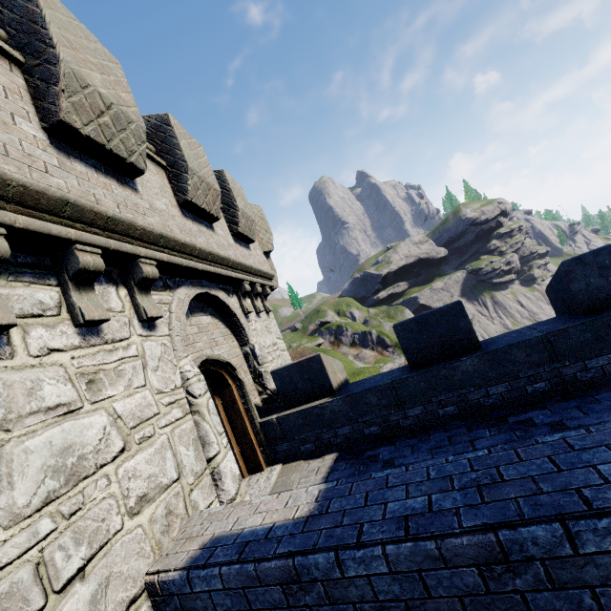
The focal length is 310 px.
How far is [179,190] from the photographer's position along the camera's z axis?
5.89 metres

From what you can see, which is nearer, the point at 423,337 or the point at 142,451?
the point at 142,451

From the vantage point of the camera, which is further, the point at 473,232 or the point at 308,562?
the point at 473,232

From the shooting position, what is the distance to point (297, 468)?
6.35 meters

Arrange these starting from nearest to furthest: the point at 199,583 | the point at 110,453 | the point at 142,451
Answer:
the point at 199,583
the point at 110,453
the point at 142,451

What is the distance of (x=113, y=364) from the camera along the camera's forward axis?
3627mm

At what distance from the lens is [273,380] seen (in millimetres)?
7156

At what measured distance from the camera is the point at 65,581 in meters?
2.39

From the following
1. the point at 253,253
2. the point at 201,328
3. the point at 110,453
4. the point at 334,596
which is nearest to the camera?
the point at 334,596

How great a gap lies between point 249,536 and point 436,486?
1.80m

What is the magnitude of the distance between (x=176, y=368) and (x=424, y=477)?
367cm

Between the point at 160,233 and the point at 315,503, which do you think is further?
the point at 160,233

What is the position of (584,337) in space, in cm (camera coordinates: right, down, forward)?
(452, 52, 494)

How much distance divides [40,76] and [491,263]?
8560cm

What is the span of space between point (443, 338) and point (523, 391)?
1528 millimetres

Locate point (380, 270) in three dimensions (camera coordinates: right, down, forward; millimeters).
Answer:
(18061, -8398, 73625)

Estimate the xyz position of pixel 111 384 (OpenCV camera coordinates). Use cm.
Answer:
(-222, 90, 349)

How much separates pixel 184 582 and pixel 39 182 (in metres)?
4.01

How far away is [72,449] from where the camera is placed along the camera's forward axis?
2.82 meters

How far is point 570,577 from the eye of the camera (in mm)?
1802

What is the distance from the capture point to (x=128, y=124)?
429 centimetres

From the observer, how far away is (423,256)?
75188 millimetres

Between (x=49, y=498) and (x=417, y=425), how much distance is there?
549 cm
